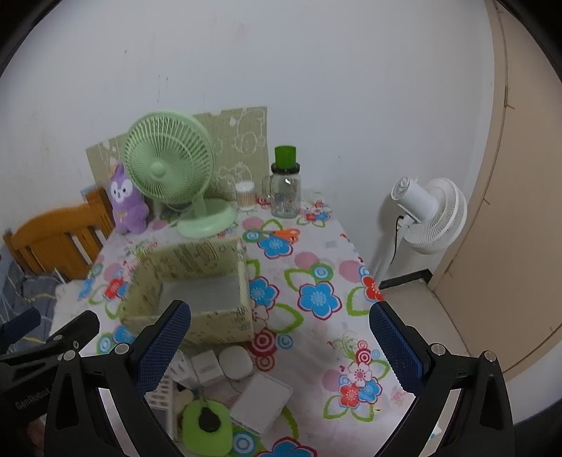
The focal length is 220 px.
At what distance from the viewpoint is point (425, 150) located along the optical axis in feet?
2.170

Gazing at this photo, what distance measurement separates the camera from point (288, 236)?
0.523 m

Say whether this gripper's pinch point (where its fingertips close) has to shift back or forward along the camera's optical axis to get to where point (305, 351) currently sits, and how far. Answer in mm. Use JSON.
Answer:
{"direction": "forward", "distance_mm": 176}

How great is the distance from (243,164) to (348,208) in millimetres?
417

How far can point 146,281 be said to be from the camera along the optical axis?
0.339 meters

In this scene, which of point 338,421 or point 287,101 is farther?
point 287,101

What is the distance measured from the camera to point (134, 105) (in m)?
0.415

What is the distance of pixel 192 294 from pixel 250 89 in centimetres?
52.2

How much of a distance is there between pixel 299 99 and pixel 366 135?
255 mm

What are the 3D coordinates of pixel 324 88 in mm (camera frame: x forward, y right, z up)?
(495, 127, 434)

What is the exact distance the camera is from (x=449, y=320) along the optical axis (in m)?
1.002

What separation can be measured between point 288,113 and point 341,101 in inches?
6.65

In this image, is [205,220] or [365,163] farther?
[365,163]

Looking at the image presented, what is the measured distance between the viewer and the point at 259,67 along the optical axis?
1.424 ft

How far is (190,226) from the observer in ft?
1.773

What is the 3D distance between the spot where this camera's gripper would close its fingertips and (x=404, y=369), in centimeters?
8.2

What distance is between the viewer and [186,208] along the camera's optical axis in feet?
1.954

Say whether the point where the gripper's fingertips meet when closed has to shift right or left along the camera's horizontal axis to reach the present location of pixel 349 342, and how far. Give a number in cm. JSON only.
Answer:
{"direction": "right", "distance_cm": 11.3}

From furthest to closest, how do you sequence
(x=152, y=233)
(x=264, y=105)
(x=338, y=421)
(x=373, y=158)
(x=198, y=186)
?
(x=373, y=158)
(x=152, y=233)
(x=264, y=105)
(x=198, y=186)
(x=338, y=421)

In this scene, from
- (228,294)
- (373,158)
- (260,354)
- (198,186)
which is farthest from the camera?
(373,158)

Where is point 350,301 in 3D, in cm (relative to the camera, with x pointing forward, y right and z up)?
(37.4, 13.2, -11.2)

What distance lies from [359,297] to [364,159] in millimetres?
495

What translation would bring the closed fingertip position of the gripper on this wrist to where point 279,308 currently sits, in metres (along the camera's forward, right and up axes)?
(0.240, -0.001, -0.083)

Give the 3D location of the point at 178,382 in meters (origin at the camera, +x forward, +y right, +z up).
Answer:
(0.220, -0.135, -0.189)

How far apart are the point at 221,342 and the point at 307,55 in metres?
0.697

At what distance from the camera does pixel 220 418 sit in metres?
0.213

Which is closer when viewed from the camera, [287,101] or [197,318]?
[197,318]
